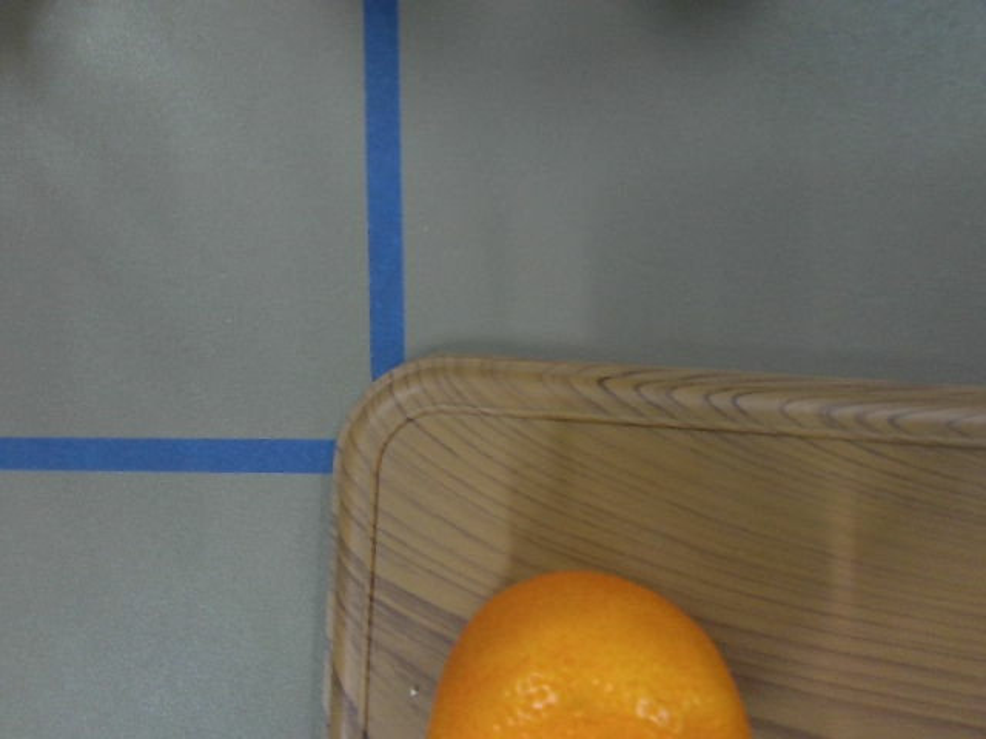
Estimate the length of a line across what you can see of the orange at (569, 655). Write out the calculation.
Real span: about 6.0 cm
Endpoints: (450, 655), (720, 655)
Apparent span = 720 - 450 = 270 px
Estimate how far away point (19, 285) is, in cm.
21.3
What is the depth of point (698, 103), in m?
0.195
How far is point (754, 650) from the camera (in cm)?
18.4
